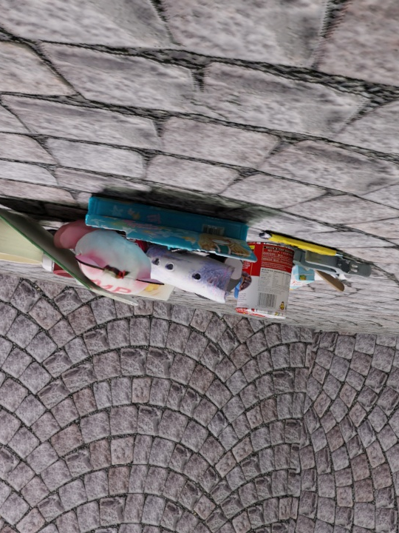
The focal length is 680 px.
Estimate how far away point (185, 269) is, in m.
1.161
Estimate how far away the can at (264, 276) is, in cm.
114.9
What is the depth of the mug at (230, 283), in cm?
131.9
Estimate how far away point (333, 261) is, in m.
1.157
